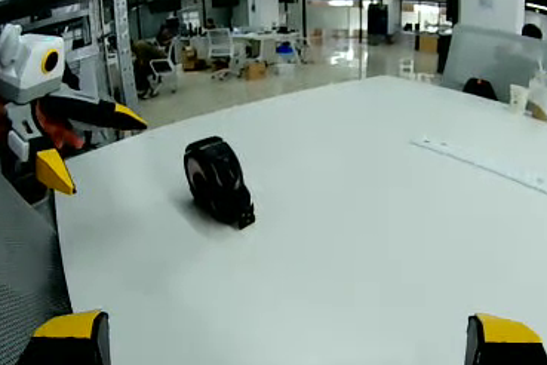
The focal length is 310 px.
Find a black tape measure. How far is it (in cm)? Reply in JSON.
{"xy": [214, 169], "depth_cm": 33.2}
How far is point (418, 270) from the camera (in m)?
0.27
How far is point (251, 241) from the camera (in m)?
0.32
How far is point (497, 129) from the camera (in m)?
0.62
